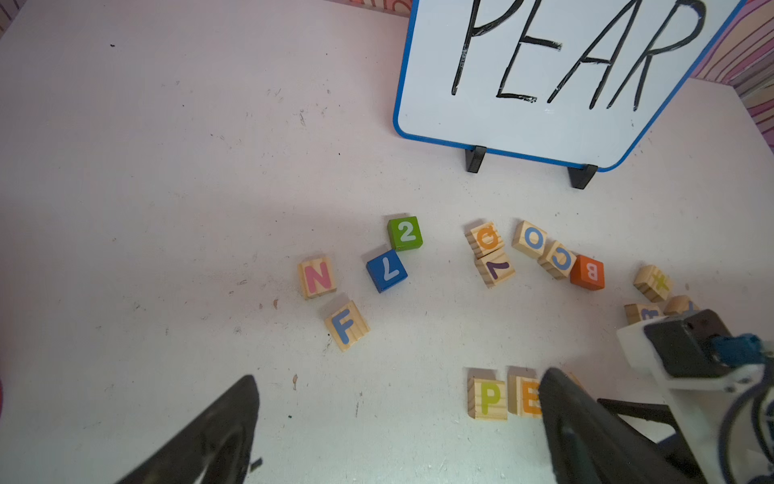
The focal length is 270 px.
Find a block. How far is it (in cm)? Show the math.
Location: (388, 273)
Endpoints: (371, 278), (401, 263)
Span in the image = sqrt((401 - 371)^2 + (278 - 263)^2) = 34 px
True span: about 3.1 cm
Depth = focal length * true span / span in the image = 270 * 3.1 / 34 = 24.6 cm
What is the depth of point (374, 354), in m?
0.242
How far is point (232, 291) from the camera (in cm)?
23.7
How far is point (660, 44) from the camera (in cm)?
26.3
